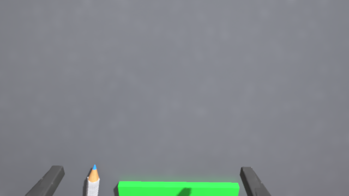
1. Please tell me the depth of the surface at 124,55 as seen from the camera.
14.3 centimeters or so.
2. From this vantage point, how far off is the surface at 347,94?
15.5 centimeters or so.
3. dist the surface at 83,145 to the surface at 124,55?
About 8.2 centimeters.
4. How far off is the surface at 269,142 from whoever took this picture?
17.3 centimeters.
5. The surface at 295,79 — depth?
It's roughly 15.0 centimeters from the lens.
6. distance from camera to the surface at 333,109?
It's 16.0 centimeters away.
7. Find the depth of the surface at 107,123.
Around 16.5 centimeters.
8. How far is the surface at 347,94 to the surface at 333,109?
Best guess: 1.3 centimeters.
